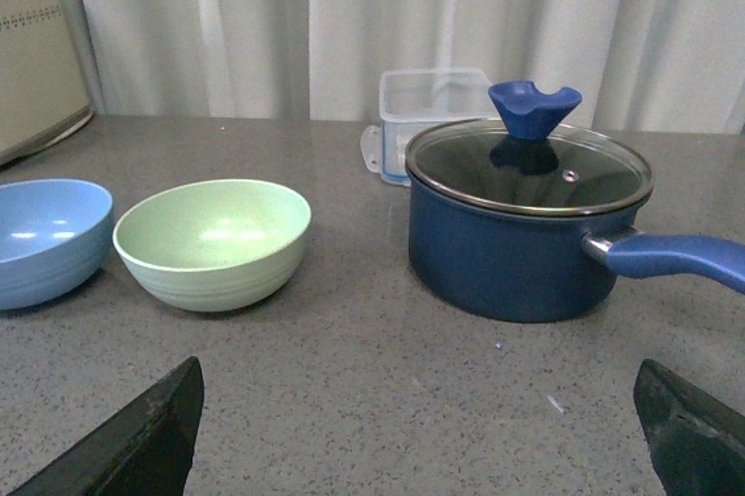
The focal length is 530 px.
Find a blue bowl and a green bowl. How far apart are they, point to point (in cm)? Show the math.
Blue bowl: at (24, 242), depth ≈ 41.6 cm
Green bowl: at (211, 247), depth ≈ 41.7 cm
Difference in the image plane ≈ 15.0 cm
Depth difference = 41.7 - 41.6 = 0.1 cm
Total distance = √(difference in the image plane² + depth difference²) = √(15.0² + 0.1²) = 15.0 cm
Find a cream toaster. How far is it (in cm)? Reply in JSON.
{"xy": [15, 90], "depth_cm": 58.8}
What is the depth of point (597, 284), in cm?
34.5
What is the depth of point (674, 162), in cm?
61.1
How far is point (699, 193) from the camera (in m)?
0.544
